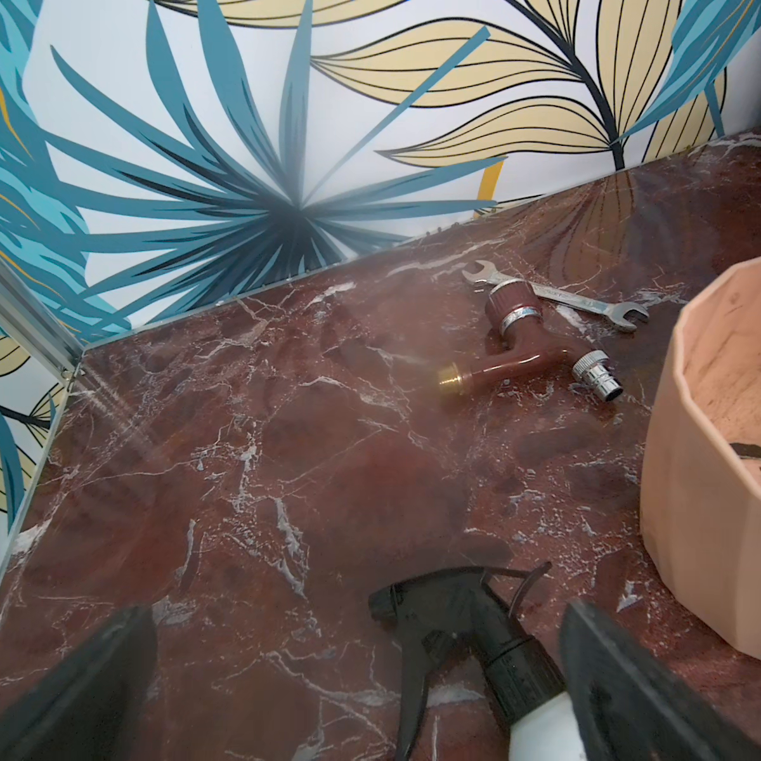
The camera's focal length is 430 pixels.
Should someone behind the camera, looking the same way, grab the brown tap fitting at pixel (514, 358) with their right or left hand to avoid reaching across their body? Right.
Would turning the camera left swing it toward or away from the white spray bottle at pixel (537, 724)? Away from.
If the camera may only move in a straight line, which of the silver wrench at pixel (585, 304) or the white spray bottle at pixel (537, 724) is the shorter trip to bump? The white spray bottle.
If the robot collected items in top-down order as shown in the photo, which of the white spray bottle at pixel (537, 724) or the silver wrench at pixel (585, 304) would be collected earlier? The silver wrench.
